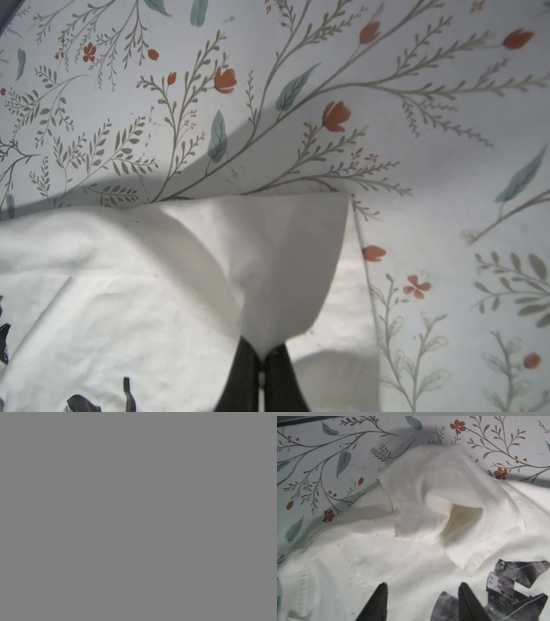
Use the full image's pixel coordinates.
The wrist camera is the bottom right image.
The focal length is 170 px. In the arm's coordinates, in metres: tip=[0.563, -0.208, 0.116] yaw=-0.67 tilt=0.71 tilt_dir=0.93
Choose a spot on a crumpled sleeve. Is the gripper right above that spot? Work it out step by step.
Crumpled sleeve: pixel (431, 495)
Where the gripper would land: (422, 568)
Error right in the picture ≈ 0.008 m
Error up in the picture ≈ 0.064 m
Picture right, in the arm's axes = (cos(yaw), sin(yaw)) = (cos(-0.67), sin(-0.67)) = (0.784, -0.621)
Picture up, in the arm's axes = (-sin(yaw), cos(yaw)) = (0.621, 0.784)
Move = error right × picture right + error up × picture up = 0.008 × (0.784, -0.621) + 0.064 × (0.621, 0.784) = (0.046, 0.045) m
New position = tip + move = (0.563, -0.208) + (0.046, 0.045) = (0.609, -0.163) m
Distance to move = √(0.046² + 0.045²) = 0.064 m
Lined up (within 0.02 m)? 0.064 ≥ 0.02, so no
